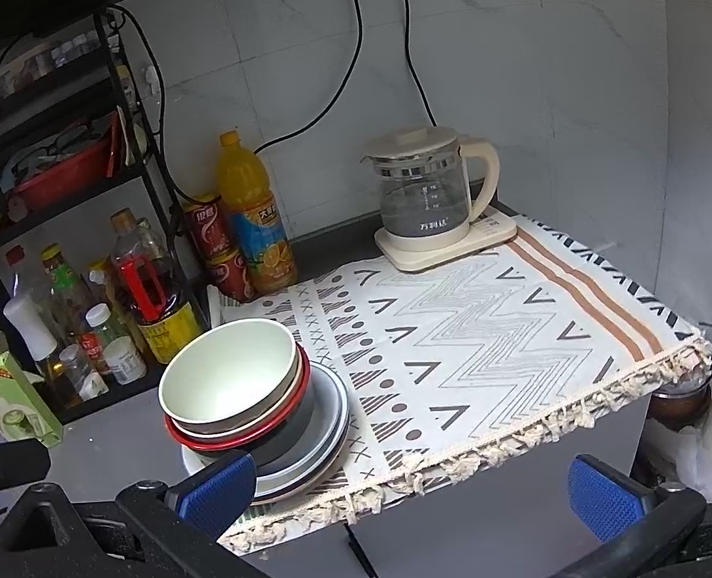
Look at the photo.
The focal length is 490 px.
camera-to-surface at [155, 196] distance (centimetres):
61.7
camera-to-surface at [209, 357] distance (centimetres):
52.7
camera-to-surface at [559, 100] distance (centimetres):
91.1
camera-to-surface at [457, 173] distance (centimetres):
74.0
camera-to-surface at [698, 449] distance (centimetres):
79.0
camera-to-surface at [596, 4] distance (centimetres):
82.0
